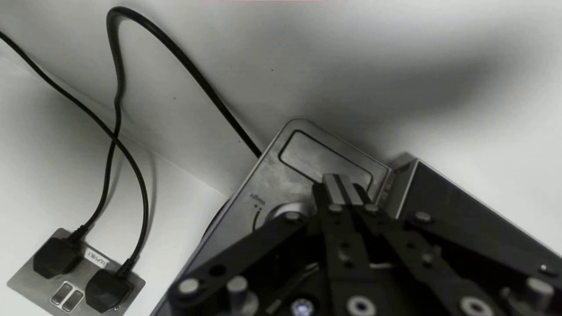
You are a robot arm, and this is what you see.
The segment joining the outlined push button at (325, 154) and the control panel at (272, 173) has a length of 3.9 cm.
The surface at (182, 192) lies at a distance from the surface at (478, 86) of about 42.6 cm.
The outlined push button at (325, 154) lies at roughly 19.6 cm from the camera.
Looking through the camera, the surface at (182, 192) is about 48.0 cm away.
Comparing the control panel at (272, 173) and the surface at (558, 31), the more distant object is the control panel at (272, 173).
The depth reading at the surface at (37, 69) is 44.1 cm.
